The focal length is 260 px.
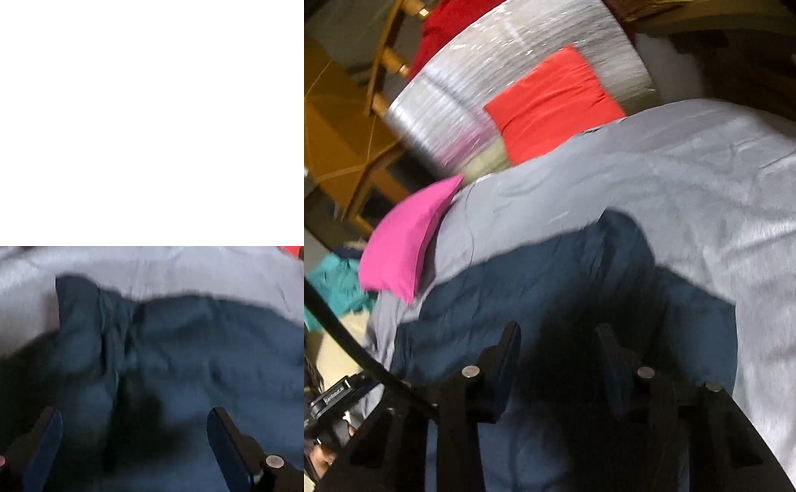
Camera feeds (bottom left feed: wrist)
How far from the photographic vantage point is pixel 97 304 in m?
0.183

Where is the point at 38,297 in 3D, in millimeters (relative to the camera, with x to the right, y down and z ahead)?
(-134, -83, 273)

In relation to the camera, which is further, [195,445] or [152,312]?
[152,312]

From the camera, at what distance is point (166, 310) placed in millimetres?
207

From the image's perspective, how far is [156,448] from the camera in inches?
5.95

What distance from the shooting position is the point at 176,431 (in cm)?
16.0

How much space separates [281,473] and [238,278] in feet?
1.363

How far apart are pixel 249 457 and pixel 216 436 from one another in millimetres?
25

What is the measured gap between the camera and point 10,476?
66 millimetres

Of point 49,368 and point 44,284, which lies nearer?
point 49,368

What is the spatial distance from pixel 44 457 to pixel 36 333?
0.642 ft

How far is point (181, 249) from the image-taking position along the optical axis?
41.9 cm

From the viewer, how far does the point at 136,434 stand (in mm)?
154

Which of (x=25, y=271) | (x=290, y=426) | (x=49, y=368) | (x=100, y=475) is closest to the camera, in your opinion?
(x=100, y=475)

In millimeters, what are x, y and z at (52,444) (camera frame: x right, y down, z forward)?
(-39, 31, 94)

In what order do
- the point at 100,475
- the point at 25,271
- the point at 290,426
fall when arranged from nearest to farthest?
the point at 100,475, the point at 290,426, the point at 25,271

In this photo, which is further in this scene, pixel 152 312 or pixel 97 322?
pixel 152 312

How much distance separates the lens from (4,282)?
261 millimetres

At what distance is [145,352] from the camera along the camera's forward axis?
185 mm

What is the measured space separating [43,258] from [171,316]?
213mm

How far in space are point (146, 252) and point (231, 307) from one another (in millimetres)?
227

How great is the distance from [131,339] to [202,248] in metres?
0.346

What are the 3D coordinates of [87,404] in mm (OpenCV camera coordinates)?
(-39, 22, 150)
